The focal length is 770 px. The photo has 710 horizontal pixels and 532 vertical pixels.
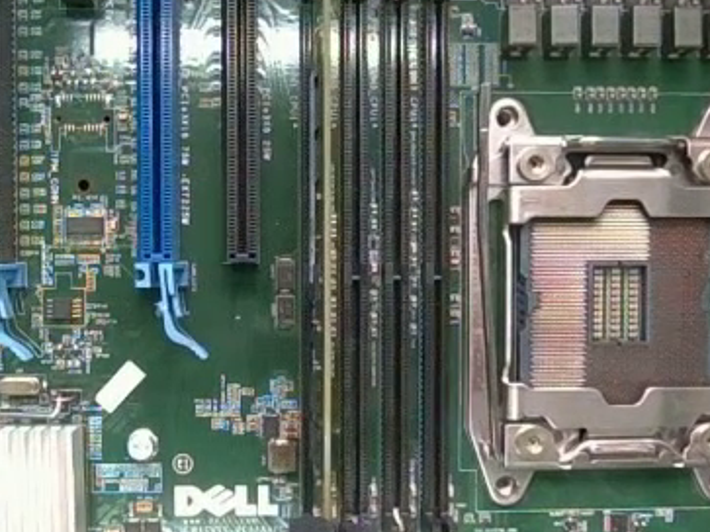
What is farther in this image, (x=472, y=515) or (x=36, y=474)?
(x=472, y=515)

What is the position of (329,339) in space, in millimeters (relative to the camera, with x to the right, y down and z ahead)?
(-6, 18, 187)

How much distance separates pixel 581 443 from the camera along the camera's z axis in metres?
0.198

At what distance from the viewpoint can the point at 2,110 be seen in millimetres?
183

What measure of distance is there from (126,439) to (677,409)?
0.457ft

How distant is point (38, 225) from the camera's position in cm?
18.8

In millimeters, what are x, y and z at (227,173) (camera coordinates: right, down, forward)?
(-32, -23, 189)

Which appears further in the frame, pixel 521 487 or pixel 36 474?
pixel 521 487

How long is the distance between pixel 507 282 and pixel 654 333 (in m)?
0.040

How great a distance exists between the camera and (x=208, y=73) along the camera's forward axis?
7.56 inches

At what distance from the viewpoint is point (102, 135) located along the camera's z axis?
0.189 m

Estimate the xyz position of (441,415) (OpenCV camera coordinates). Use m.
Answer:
(0.021, 0.038, 0.196)

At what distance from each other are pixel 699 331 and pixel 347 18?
0.120 meters

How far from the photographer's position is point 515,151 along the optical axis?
0.195 m

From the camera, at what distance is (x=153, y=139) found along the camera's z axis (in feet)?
0.606

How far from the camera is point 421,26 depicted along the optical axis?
0.645 feet

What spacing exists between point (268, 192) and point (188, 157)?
0.022 m

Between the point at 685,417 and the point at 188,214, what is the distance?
0.444 feet

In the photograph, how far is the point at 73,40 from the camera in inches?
7.42

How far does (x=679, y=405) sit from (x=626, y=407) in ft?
0.045
